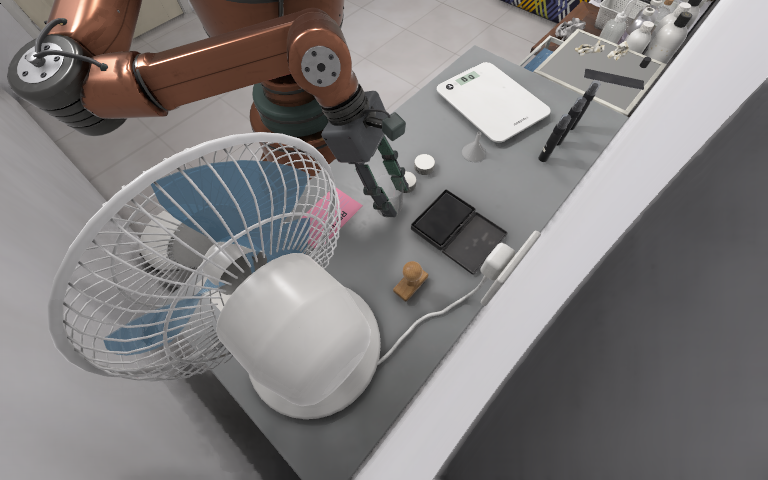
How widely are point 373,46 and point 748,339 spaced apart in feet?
7.886

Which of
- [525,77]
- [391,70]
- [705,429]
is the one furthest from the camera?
[391,70]

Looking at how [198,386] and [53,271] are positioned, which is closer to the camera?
[53,271]

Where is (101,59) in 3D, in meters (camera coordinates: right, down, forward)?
(-0.372, -0.237, 0.452)

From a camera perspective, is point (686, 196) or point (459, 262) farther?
point (459, 262)

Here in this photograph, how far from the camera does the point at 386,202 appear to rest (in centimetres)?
58.8

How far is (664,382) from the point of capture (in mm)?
197

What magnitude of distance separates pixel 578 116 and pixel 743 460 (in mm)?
745

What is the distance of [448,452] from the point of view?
0.017 m

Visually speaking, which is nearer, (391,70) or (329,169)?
(329,169)

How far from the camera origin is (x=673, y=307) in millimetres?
247

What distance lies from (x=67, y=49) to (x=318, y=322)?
0.508 m

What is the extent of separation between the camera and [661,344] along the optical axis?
8.95 inches

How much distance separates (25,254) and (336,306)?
56.7 centimetres

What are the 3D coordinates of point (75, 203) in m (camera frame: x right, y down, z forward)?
(-0.965, -0.114, 1.075)

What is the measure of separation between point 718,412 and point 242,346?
275mm

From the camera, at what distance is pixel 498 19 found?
2.295m

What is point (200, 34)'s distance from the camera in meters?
2.284

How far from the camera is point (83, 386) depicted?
0.378m

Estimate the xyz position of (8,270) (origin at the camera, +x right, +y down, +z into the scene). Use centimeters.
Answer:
(-48.8, 4.0, 44.6)

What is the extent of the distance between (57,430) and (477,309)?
0.522 metres

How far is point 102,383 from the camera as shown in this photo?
412 millimetres

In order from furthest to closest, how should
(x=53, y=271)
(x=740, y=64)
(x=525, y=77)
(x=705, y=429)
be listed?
(x=525, y=77)
(x=53, y=271)
(x=705, y=429)
(x=740, y=64)
